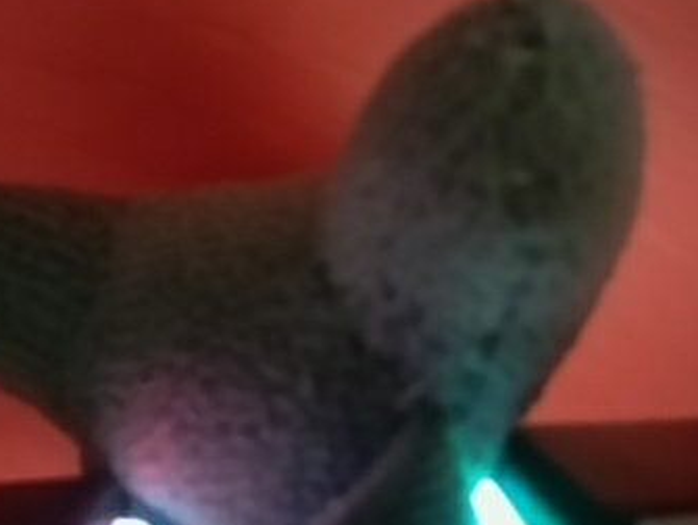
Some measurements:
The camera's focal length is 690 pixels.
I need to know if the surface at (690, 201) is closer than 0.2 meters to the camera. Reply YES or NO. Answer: YES
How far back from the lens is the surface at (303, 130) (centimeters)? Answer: About 8.8 centimeters from the camera.
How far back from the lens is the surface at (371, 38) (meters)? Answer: 0.085 meters, roughly.
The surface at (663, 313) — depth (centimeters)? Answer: It's about 10.4 centimeters away.
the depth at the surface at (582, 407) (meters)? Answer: Its depth is about 0.107 meters.
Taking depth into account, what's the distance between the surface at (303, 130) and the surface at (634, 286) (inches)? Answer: Approximately 2.1 inches.
